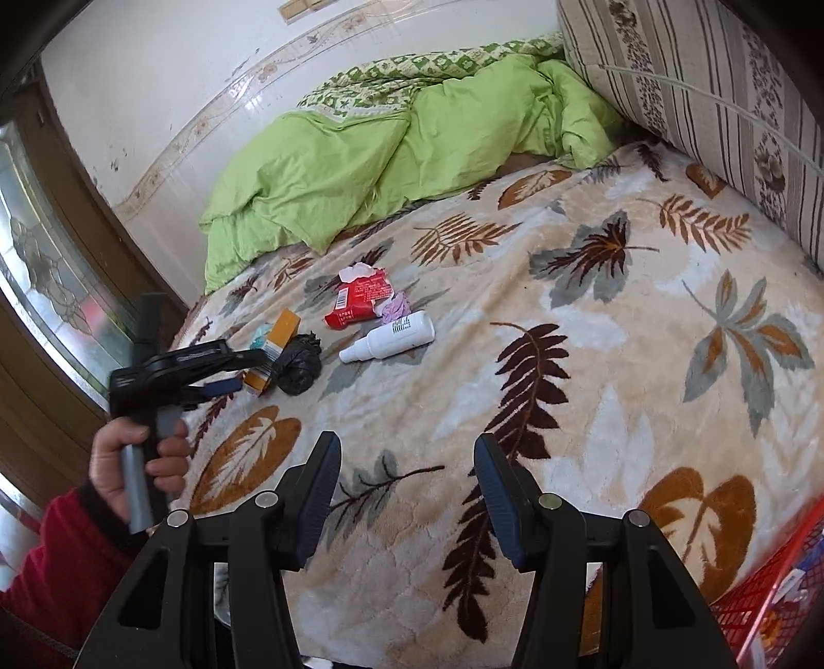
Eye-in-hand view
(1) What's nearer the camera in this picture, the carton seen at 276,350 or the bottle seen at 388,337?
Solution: the bottle
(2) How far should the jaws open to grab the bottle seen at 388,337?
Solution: 3.0 cm
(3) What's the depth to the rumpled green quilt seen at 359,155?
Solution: 53.6 cm
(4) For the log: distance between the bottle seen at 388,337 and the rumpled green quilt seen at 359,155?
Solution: 46.3 cm
